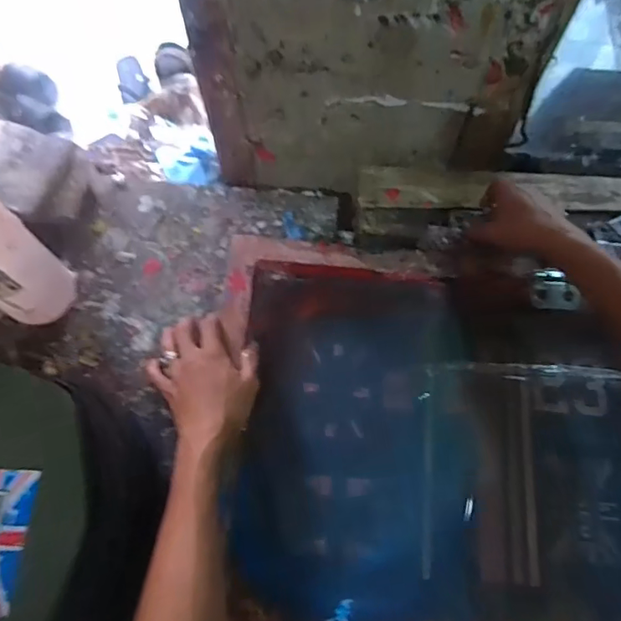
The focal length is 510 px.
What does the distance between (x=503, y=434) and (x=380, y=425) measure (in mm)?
141

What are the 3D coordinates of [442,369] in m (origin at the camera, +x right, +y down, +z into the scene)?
(0.155, 0.070, 0.581)

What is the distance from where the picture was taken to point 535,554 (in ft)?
1.692

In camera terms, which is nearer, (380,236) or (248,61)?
(248,61)

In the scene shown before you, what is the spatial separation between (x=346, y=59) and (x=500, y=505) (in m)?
0.530

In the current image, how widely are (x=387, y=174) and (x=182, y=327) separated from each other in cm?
35.4

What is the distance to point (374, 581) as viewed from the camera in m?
0.510

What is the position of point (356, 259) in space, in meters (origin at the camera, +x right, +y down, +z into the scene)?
(0.057, -0.062, 0.617)

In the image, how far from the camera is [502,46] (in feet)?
1.833

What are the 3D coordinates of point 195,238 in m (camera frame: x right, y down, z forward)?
(-0.148, -0.092, 0.675)

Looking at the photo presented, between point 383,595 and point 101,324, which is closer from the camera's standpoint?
point 383,595

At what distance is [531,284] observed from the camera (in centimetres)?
60.6

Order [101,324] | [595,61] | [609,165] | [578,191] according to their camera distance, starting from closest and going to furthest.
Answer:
[101,324] < [578,191] < [609,165] < [595,61]

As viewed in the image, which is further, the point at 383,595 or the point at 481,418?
the point at 481,418

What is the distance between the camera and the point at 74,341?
61.9cm

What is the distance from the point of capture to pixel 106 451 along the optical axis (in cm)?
47.8

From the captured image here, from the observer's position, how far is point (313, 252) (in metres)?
0.619

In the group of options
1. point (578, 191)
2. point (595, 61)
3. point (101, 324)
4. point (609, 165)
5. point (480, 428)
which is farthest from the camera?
point (595, 61)

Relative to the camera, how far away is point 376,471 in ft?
1.809

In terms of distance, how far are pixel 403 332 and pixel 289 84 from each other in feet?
1.086

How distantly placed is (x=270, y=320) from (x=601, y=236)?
46.4 centimetres

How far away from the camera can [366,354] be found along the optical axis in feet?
1.989

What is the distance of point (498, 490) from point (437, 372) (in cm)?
14.6
